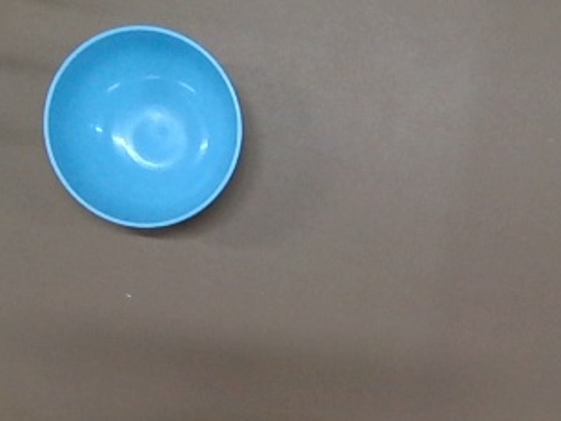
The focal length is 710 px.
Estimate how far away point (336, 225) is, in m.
0.540
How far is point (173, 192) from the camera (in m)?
0.517
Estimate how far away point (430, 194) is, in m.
0.539
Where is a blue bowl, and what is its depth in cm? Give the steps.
Pixel: (141, 119)
Endpoints: (142, 26), (142, 226)
Apparent size = 226 − 26 = 200 px
Actual size ≈ 13.5 cm
Depth = focal length × actual size / apparent size = 710 × 13.5 / 200 = 47.9 cm
